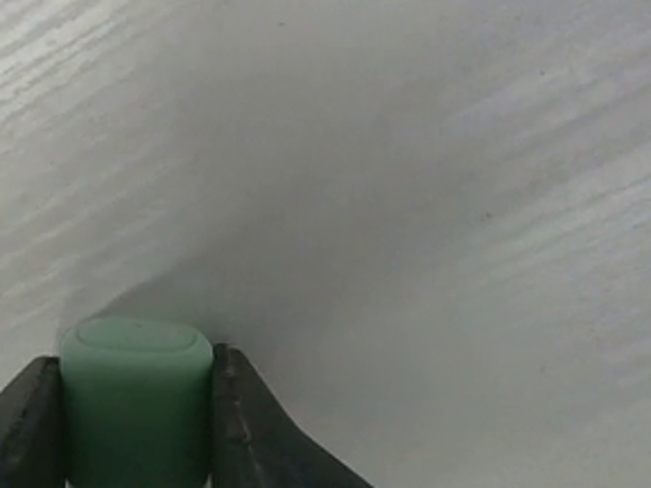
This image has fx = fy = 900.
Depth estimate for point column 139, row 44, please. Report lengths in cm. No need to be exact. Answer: 13 centimeters or so.
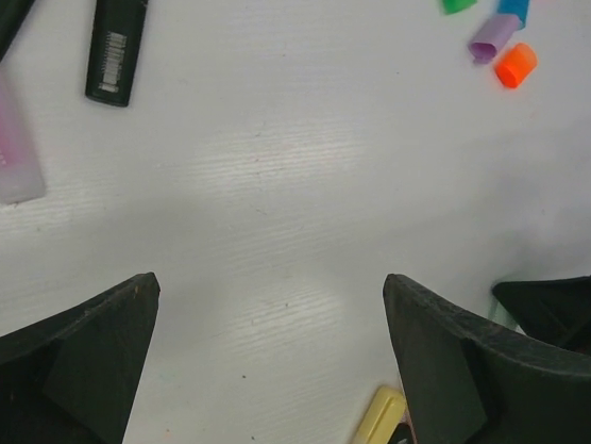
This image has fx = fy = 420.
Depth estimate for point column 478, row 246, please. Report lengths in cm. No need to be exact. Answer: 36 centimeters or so.
